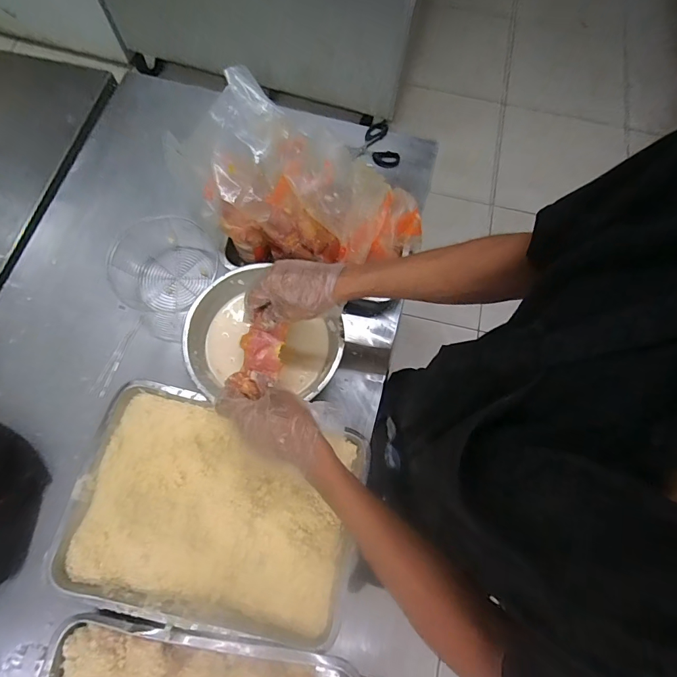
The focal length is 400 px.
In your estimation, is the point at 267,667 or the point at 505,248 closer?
the point at 505,248

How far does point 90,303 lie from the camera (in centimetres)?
66.9

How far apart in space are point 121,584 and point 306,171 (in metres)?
0.632

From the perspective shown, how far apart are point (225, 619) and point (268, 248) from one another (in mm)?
530

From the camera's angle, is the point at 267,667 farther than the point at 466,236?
No

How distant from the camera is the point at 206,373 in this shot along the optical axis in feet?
1.947

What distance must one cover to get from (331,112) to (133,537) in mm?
1810

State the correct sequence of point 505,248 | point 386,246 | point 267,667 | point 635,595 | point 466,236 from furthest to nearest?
1. point 466,236
2. point 386,246
3. point 267,667
4. point 505,248
5. point 635,595

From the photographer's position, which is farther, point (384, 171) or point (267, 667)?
point (384, 171)

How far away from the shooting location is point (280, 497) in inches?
22.14

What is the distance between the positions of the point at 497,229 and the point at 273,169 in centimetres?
161.8

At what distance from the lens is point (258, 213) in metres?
0.585

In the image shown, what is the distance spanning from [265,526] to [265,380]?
8.39 inches

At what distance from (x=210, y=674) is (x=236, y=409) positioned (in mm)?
326

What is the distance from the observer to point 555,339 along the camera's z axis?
268 millimetres

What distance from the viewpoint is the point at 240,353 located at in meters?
0.623

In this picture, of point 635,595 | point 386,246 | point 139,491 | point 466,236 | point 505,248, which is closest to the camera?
point 635,595

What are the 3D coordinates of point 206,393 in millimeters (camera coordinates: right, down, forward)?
(-185, 77, 562)

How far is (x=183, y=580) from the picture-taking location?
529 millimetres

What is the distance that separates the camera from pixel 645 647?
187 mm

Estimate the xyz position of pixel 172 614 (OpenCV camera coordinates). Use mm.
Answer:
(-209, 346, 502)

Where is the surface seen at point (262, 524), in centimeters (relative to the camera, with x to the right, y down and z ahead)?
(-10.7, 26.3, 56.4)

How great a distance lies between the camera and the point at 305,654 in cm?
49.6
